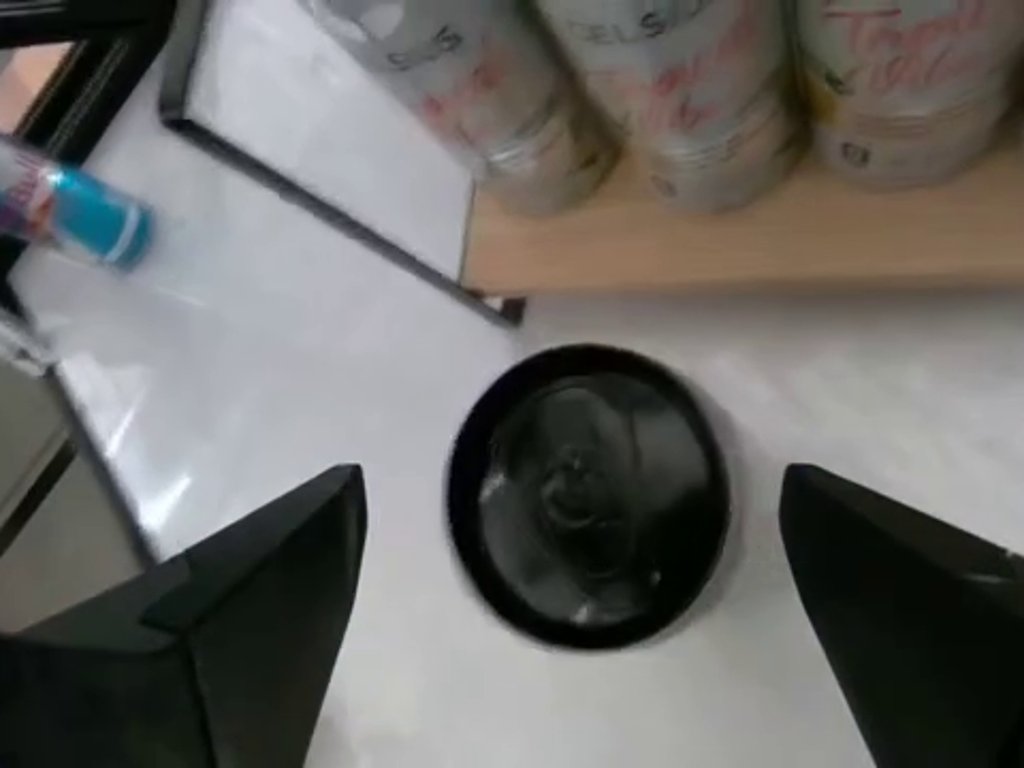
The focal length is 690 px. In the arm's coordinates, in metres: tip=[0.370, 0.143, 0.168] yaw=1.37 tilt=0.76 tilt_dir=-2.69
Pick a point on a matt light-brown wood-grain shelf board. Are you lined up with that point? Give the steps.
Matt light-brown wood-grain shelf board: pixel (990, 231)
Where the gripper would land if it went straight down: (772, 518)
Error right in the image ≈ 0.074 m
Error up in the image ≈ 0.083 m
Image right, in the arm's axes = (cos(yaw), sin(yaw)) = (cos(1.37), sin(1.37)) = (0.199, 0.980)
Image up, in the arm's axes = (-sin(yaw), cos(yaw)) = (-0.980, 0.199)
Move = error right × image right + error up × image up = 0.074 × (0.199, 0.980) + 0.083 × (-0.980, 0.199) = (-0.067, 0.089) m
New position = tip + move = (0.370, 0.143) + (-0.067, 0.089) = (0.303, 0.232) m
Distance to move = √((-0.067)² + 0.089²) = 0.111 m
Lined up (within 0.02 m)? 0.111 ≥ 0.02, so no
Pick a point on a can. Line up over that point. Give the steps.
Can: pixel (681, 60)
Where the gripper would land if it went straight down: (772, 518)
Error right in the image ≈ 0.008 m, ignoring height (the point only appears left of the landing spot because of the viewpoint)
Error up in the image ≈ 0.104 m
Image right, in the arm's axes = (cos(yaw), sin(yaw)) = (cos(1.37), sin(1.37)) = (0.199, 0.980)
Image up, in the arm's axes = (-sin(yaw), cos(yaw)) = (-0.980, 0.199)
Move = error right × image right + error up × image up = 0.008 × (0.199, 0.980) + 0.104 × (-0.980, 0.199) = (-0.100, 0.029) m
New position = tip + move = (0.370, 0.143) + (-0.100, 0.029) = (0.270, 0.172) m
Distance to move = √((-0.100)² + 0.029²) = 0.104 m
Lined up already (within 0.02 m)? 0.104 ≥ 0.02, so no
